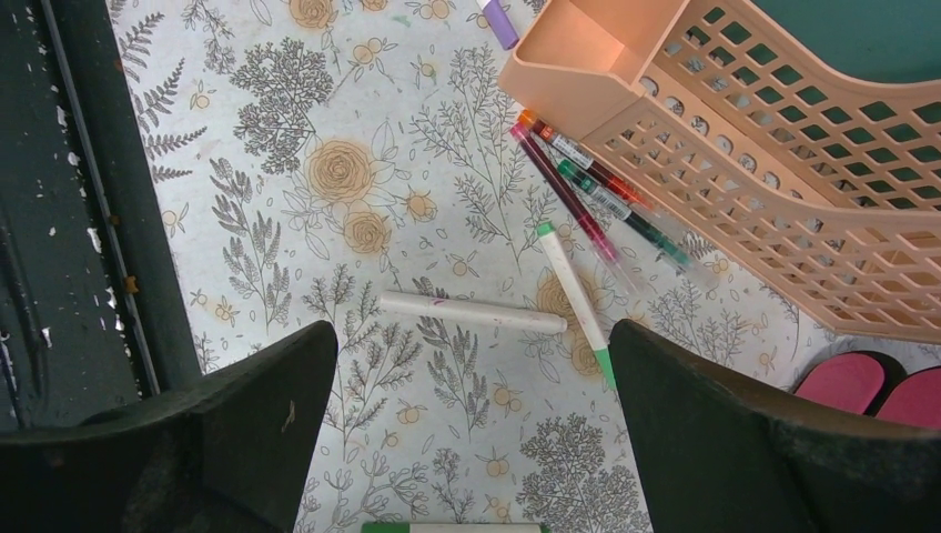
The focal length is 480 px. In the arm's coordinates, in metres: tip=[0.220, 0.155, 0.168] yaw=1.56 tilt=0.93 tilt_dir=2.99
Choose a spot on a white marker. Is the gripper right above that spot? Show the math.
White marker: pixel (410, 304)
Spot straight below the gripper: (431, 312)
Offset right in the image ≈ -0.013 m
Offset up in the image ≈ 0.005 m
Image right, in the arm's axes = (cos(yaw), sin(yaw)) = (cos(1.56), sin(1.56)) = (0.011, 1.000)
Image up, in the arm's axes = (-sin(yaw), cos(yaw)) = (-1.000, 0.011)
Move = offset right * image right + offset up * image up = -0.013 * (0.011, 1.000) + 0.005 * (-1.000, 0.011) = (-0.005, -0.013) m
New position = tip + move = (0.220, 0.155) + (-0.005, -0.013) = (0.215, 0.142) m
Length of the move = sqrt((-0.005)^2 + (-0.013)^2) = 0.014 m
Lined up (within 0.02 m)? 0.014 < 0.02, so yes
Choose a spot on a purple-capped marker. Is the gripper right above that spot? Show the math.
Purple-capped marker: pixel (498, 28)
Spot straight below the gripper: (431, 312)
Offset right in the image ≈ 0.045 m
Offset up in the image ≈ 0.187 m
Image right, in the arm's axes = (cos(yaw), sin(yaw)) = (cos(1.56), sin(1.56)) = (0.011, 1.000)
Image up, in the arm's axes = (-sin(yaw), cos(yaw)) = (-1.000, 0.011)
Move = offset right * image right + offset up * image up = 0.045 * (0.011, 1.000) + 0.187 * (-1.000, 0.011) = (-0.187, 0.047) m
New position = tip + move = (0.220, 0.155) + (-0.187, 0.047) = (0.033, 0.202) m
Length of the move = sqrt((-0.187)^2 + 0.047^2) = 0.193 m
Lined up (within 0.02 m)? 0.193 >= 0.02, so no
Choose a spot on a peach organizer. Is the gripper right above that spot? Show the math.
Peach organizer: pixel (779, 150)
Spot straight below the gripper: (431, 312)
Offset right in the image ≈ 0.254 m
Offset up in the image ≈ 0.114 m
Image right, in the arm's axes = (cos(yaw), sin(yaw)) = (cos(1.56), sin(1.56)) = (0.011, 1.000)
Image up, in the arm's axes = (-sin(yaw), cos(yaw)) = (-1.000, 0.011)
Move = offset right * image right + offset up * image up = 0.254 * (0.011, 1.000) + 0.114 * (-1.000, 0.011) = (-0.111, 0.255) m
New position = tip + move = (0.220, 0.155) + (-0.111, 0.255) = (0.109, 0.410) m
Length of the move = sqrt((-0.111)^2 + 0.255^2) = 0.278 m
Lined up (within 0.02 m)? 0.278 >= 0.02, so no
